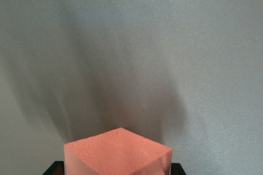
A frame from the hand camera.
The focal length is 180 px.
<question>Would you say the end effector should go up or down, in its camera view, to point directly at the orange block seen at (x=118, y=152)? Tell me briefly.</question>
<answer>Up, toward the orange block seen at (x=118, y=152).</answer>
